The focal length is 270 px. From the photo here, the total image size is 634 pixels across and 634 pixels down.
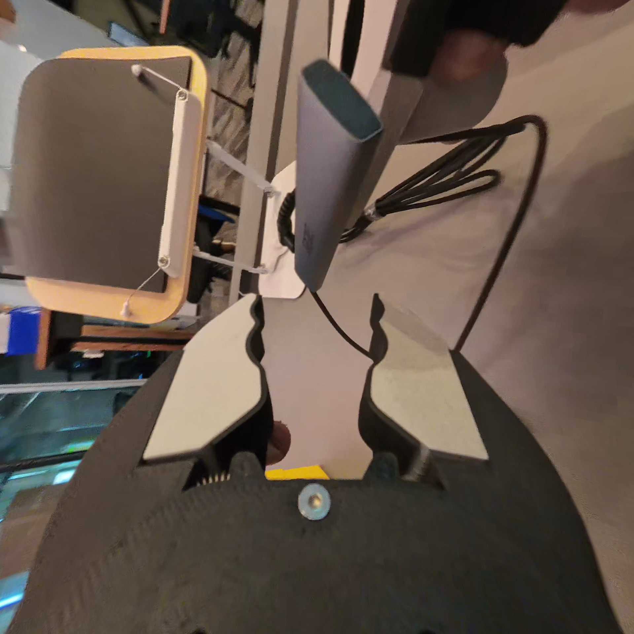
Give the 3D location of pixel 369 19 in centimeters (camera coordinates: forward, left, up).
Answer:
(7.9, -1.6, 8.8)

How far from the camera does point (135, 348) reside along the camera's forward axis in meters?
2.122

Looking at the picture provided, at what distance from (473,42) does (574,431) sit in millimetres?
188

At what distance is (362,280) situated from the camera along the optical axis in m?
0.295

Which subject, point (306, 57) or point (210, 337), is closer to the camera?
point (210, 337)

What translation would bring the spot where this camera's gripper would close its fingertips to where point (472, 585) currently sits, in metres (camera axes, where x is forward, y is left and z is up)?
(-0.103, -0.023, -0.051)

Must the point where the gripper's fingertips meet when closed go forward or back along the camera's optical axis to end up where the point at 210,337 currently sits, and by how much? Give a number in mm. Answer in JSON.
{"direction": "back", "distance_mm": 46}

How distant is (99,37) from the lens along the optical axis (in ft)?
14.611

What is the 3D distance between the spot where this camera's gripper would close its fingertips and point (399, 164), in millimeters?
204

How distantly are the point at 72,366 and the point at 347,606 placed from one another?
20.555 ft

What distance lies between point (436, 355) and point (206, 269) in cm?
176.2

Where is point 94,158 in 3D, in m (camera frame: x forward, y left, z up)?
(0.337, 0.282, 0.200)

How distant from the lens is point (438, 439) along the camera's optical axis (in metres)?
0.063

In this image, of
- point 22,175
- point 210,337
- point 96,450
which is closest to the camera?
point 96,450

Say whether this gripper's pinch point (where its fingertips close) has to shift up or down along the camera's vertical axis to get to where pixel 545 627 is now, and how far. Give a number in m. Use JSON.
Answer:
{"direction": "down", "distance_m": 0.053}

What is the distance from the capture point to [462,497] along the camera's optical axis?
0.174 feet

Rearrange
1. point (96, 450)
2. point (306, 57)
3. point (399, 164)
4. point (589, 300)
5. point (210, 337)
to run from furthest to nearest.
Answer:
1. point (306, 57)
2. point (399, 164)
3. point (589, 300)
4. point (210, 337)
5. point (96, 450)

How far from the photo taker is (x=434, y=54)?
0.074 m

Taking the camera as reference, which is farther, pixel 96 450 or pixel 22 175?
pixel 22 175

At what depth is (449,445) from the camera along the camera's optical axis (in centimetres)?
6.2

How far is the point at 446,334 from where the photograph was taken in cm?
21.2

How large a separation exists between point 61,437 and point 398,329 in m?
6.174

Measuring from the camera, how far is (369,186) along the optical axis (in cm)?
11.0

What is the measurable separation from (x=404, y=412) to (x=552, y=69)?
0.809ft

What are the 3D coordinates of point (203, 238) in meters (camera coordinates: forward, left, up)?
(1.630, 0.697, 0.479)

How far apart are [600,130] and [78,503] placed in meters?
0.270

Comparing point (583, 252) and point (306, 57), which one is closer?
point (583, 252)
